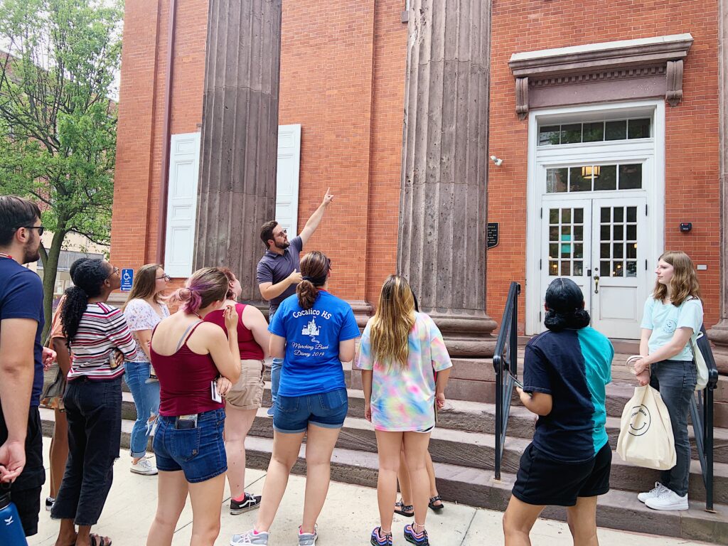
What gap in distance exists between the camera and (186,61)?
1197cm

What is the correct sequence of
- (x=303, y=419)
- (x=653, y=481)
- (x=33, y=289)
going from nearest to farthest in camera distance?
1. (x=33, y=289)
2. (x=303, y=419)
3. (x=653, y=481)

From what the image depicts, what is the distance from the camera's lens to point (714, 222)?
8.05 meters

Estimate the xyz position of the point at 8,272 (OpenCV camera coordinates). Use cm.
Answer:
(-139, 0, 213)

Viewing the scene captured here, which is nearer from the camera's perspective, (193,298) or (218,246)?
(193,298)

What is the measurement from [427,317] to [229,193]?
390 cm

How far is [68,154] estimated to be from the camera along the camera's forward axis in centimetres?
1484

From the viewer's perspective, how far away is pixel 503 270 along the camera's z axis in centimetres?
912

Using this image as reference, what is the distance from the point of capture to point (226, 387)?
2.76 m

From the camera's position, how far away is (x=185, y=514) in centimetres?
396

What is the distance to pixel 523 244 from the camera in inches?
357

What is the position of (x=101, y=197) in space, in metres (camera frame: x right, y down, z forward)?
(-7.18, -2.05, 14.91)

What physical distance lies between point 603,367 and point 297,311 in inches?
69.3

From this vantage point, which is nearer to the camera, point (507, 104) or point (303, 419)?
point (303, 419)

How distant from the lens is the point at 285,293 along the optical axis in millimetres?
5008

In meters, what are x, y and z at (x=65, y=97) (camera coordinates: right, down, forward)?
(-8.36, -4.91, 15.29)

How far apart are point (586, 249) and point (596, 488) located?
6.98 meters

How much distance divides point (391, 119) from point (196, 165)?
14.4 ft

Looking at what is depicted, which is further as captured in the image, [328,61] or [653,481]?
[328,61]

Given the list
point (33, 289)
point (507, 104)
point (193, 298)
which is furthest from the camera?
point (507, 104)

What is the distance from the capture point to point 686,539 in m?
3.53

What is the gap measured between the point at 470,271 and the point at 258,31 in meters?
4.11

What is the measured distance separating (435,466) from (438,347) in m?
1.48
